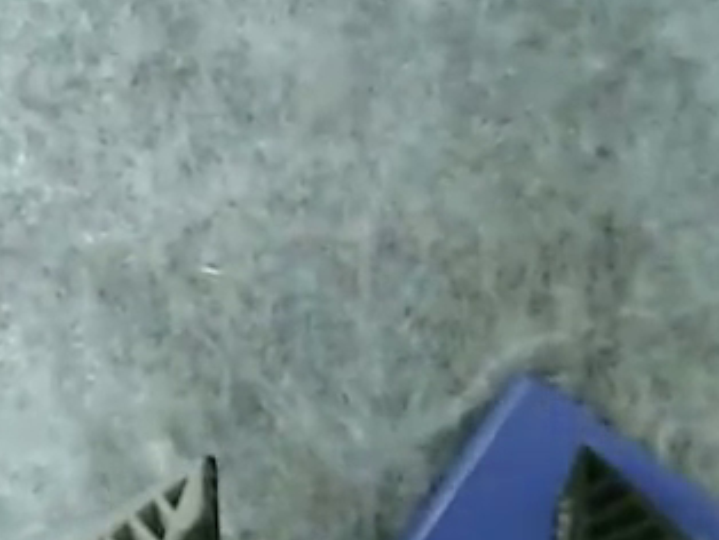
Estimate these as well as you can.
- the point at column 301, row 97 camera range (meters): 0.137
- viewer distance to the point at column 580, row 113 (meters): 0.138
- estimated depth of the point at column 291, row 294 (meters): 0.134
